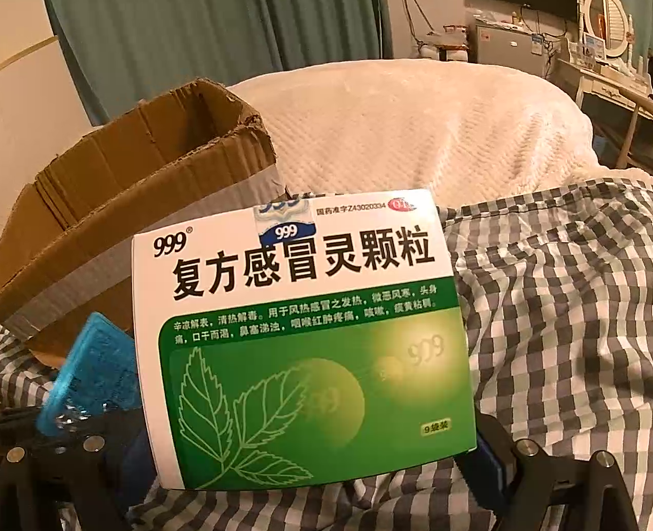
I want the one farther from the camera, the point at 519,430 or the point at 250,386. the point at 519,430
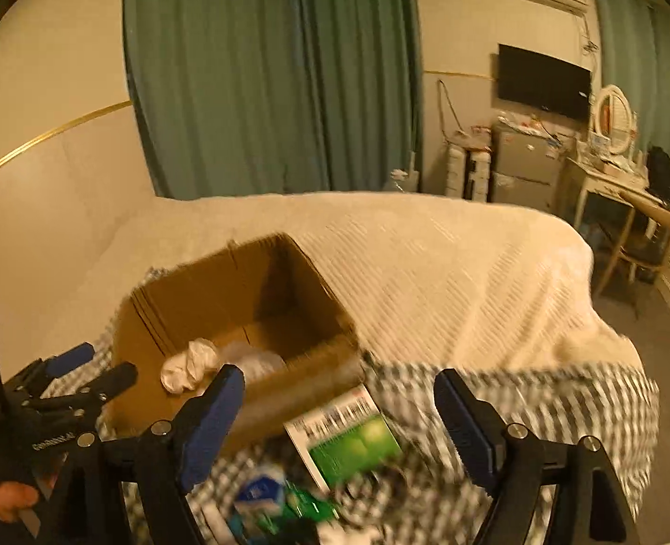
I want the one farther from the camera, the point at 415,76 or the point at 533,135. the point at 415,76
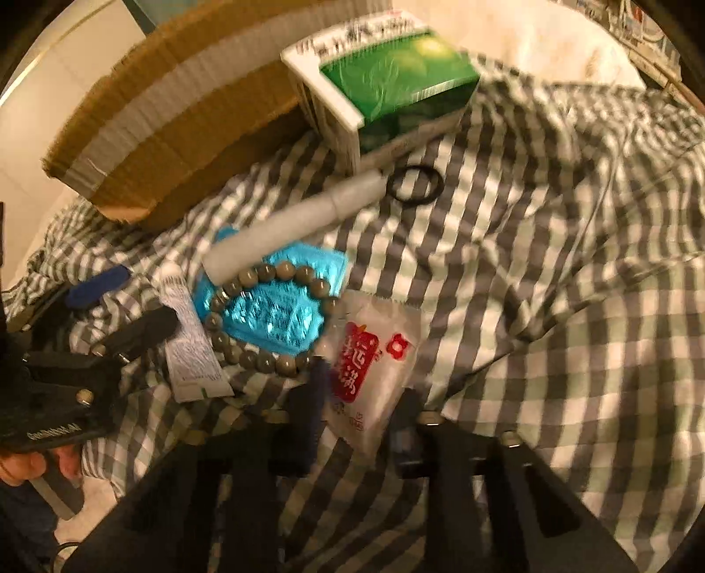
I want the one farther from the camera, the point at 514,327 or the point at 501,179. the point at 501,179
